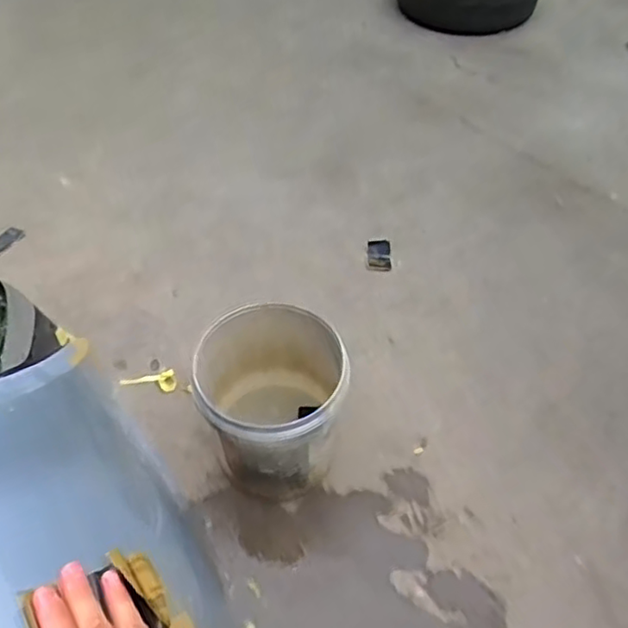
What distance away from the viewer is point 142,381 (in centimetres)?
159.9

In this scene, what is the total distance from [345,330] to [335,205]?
56.1 cm

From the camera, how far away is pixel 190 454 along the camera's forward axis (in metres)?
1.481

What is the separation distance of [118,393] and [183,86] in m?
1.306

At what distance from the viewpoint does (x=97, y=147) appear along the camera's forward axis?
219.6cm

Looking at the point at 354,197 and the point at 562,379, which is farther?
the point at 354,197

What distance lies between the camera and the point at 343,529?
134.9cm

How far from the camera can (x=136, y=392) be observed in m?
1.591

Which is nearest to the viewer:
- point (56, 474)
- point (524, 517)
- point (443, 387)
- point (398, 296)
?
point (56, 474)

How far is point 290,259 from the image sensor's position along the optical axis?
178.9 centimetres

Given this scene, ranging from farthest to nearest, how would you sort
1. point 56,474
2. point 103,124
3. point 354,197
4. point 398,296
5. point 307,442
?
point 103,124 > point 354,197 > point 398,296 > point 307,442 > point 56,474

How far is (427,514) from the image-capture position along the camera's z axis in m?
1.396

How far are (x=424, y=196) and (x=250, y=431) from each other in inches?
41.64

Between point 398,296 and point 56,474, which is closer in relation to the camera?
point 56,474

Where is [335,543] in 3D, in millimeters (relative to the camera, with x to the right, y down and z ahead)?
(44, 474, 1330)

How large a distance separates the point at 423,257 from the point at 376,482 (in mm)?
723

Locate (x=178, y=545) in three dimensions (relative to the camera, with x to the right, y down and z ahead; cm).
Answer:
(-15.1, 25.8, 71.7)

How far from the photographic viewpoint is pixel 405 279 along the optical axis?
1.838 meters

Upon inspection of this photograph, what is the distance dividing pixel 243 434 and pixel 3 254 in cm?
109.6

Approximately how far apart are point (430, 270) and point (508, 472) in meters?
0.641

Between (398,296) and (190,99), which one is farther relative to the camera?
(190,99)

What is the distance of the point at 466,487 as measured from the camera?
1.440 meters

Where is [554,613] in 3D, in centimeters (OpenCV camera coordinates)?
(47.1, 58.8, 125.9)
